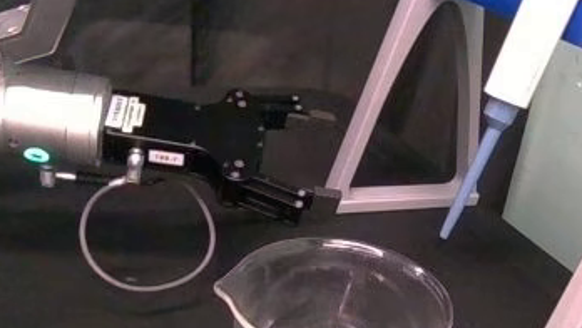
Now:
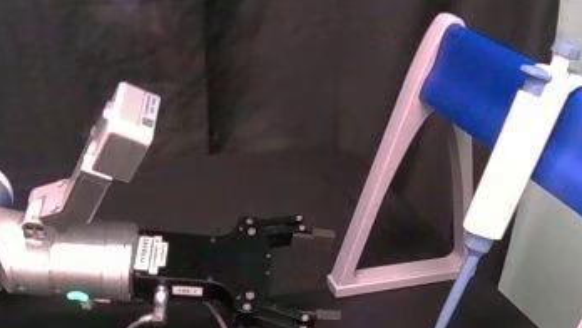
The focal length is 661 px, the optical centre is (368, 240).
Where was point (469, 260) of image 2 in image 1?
[486, 135]
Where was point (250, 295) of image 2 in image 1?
[238, 163]
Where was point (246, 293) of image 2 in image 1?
[235, 161]
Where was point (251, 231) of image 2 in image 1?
[241, 103]
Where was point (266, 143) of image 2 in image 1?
[253, 80]
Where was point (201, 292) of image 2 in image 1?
[182, 160]
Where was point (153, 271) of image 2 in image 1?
[127, 130]
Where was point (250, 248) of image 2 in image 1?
[239, 119]
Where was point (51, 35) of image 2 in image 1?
out of view
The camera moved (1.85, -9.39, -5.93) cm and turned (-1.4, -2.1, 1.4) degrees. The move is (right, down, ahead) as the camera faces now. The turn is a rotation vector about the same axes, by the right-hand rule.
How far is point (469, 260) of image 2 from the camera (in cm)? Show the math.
In image 1: (486, 135)
Lens distortion: small
With the camera's turn undone = (486, 135) rotated by (1.4, 2.1, -1.4) degrees = (509, 114)
Disparity in y = 114 - 260 = -146 px
Pixels from centre = 114 - 240 = -126 px
Depth = (focal length × move down - pixels from centre × move ahead) / disparity = (661 × (-9.39) - (-126) × (-5.93)) / (-146) = (-6206.79 - 747.18) / (-146) = -6953.97 / (-146) = 47.6 cm
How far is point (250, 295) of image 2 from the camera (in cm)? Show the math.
In image 1: (238, 163)
Lens distortion: small
With the camera's turn undone = (238, 163) rotated by (1.4, 2.1, -1.4) degrees = (261, 150)
Disparity in y = 150 - 295 = -145 px
Pixels from centre = 150 - 240 = -90 px
Depth = (focal length × move down - pixels from centre × move ahead) / disparity = (661 × (-9.39) - (-90) × (-5.93)) / (-145) = (-6206.79 - 533.7) / (-145) = -6740.49 / (-145) = 46.5 cm
